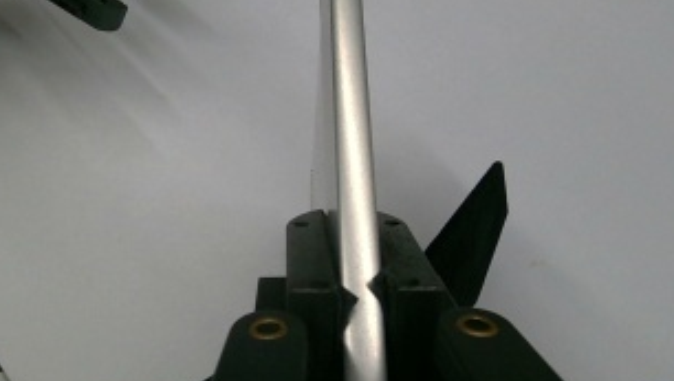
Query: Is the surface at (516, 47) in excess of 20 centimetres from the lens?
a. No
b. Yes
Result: b. Yes
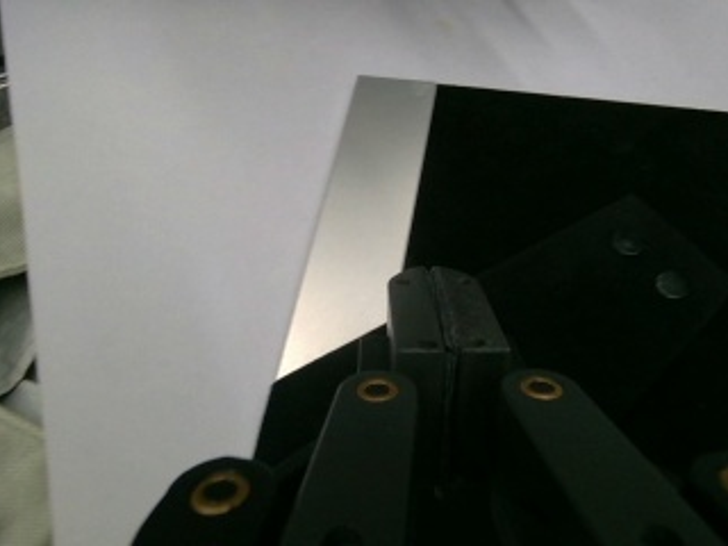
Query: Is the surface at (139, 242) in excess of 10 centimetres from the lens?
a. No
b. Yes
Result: b. Yes
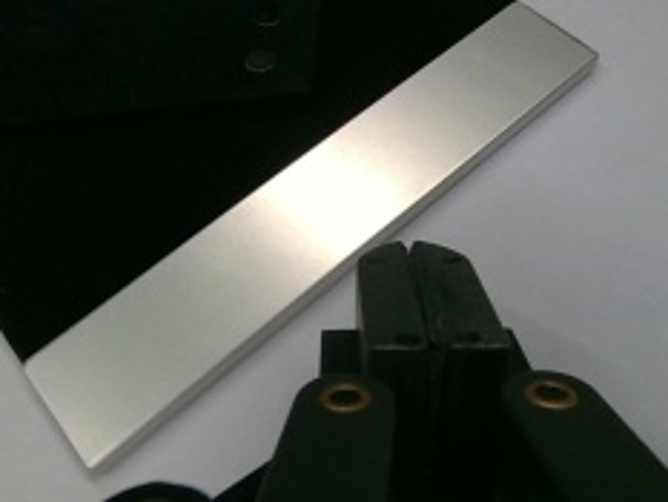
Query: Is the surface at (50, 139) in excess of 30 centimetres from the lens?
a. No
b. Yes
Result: a. No
